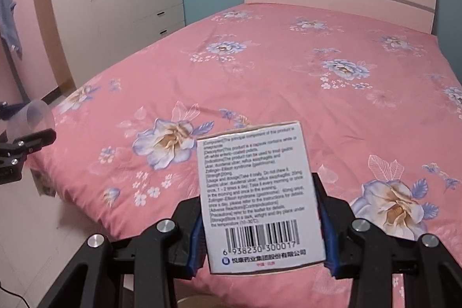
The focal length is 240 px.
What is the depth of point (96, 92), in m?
0.851
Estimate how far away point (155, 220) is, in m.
0.430
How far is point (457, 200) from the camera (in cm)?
45.0
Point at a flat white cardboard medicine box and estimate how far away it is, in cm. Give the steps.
Position in the image: (257, 198)
Endpoints: (201, 209), (315, 191)
Size in the image = sqrt((315 - 201)**2 + (209 - 191)**2) = 115 px
Real size ~ 4.5 cm
Depth = focal length * real size / size in the image = 240 * 4.5 / 115 = 9.4 cm
